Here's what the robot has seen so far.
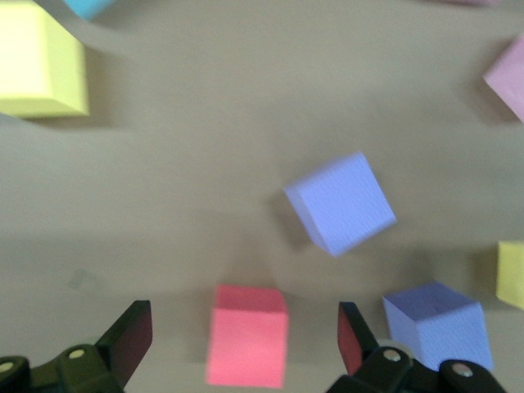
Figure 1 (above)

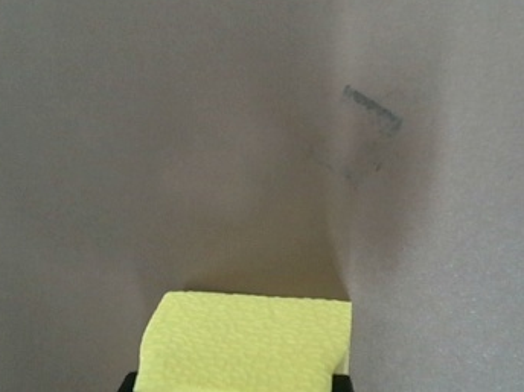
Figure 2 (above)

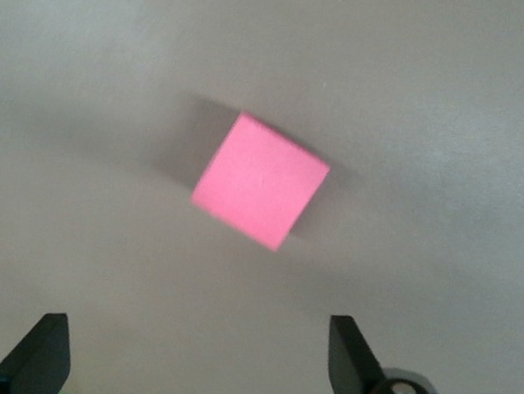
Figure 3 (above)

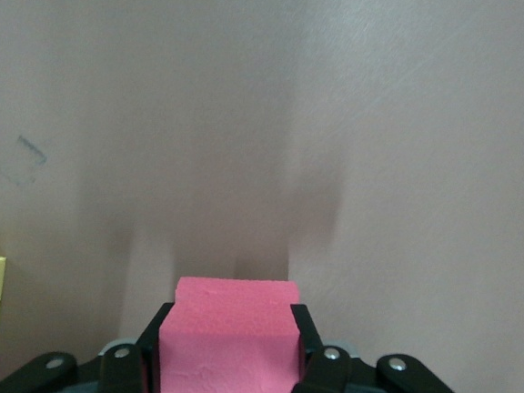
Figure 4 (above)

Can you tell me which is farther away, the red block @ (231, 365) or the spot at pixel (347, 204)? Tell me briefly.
I'd go with the spot at pixel (347, 204).
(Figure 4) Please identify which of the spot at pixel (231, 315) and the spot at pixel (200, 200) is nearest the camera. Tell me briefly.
The spot at pixel (231, 315) is the nearer one.
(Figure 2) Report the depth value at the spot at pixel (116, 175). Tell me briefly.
Its depth is about 19.2cm.
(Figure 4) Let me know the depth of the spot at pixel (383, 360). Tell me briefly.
It's roughly 11.1cm from the lens.
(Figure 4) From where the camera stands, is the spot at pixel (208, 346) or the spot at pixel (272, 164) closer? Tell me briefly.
The spot at pixel (208, 346), by the look of it.
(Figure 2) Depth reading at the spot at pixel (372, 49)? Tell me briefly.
Around 17.0cm.
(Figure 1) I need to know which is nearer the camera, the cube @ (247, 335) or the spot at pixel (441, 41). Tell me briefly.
The cube @ (247, 335) is closer to the camera.
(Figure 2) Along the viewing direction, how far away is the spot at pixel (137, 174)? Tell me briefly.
19.1cm or so.
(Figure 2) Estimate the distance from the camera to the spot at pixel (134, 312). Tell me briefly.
The spot at pixel (134, 312) sits about 20.1cm away.
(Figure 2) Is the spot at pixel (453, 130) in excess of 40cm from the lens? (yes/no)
no
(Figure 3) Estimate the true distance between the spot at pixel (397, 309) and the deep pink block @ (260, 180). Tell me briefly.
About 16.5cm.
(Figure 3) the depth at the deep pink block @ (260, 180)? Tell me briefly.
Maybe 26.2cm.
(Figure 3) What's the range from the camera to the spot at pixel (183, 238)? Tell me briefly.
Depth: 33.2cm.
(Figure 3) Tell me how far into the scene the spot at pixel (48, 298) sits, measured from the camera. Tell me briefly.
Depth: 33.9cm.
